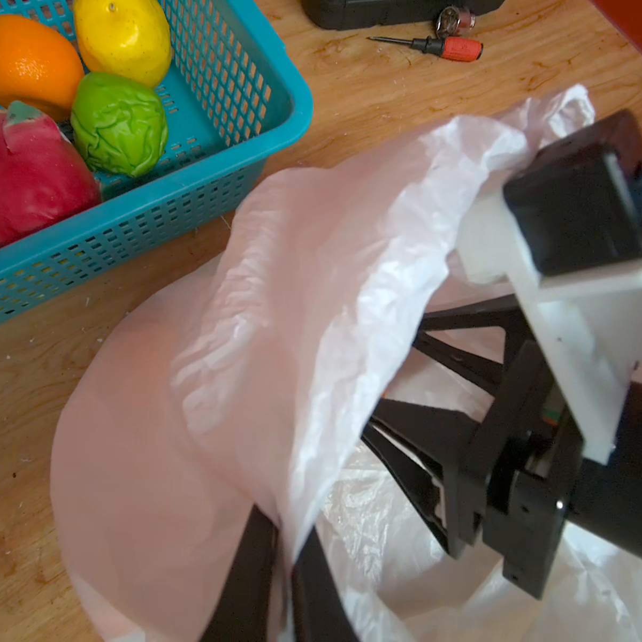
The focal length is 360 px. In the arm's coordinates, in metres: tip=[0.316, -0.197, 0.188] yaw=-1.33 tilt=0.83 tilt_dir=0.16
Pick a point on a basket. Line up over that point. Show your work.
Basket: pixel (111, 244)
Where the gripper would land: (252, 478)
Offset right in the image ≈ -0.099 m
Offset up in the image ≈ 0.139 m
Image right, in the arm's axes = (cos(yaw), sin(yaw)) = (cos(-1.33), sin(-1.33)) = (0.238, -0.971)
Image up, in the arm's axes = (-sin(yaw), cos(yaw)) = (0.971, 0.238)
Move = offset right × image right + offset up × image up = -0.099 × (0.238, -0.971) + 0.139 × (0.971, 0.238) = (0.111, 0.129) m
Target = tip + move = (0.316, -0.197) + (0.111, 0.129) = (0.427, -0.068) m
Length of the move = √(0.111² + 0.129²) = 0.170 m
Lined up before the move (within 0.02 m)? 0.170 ≥ 0.02, so no
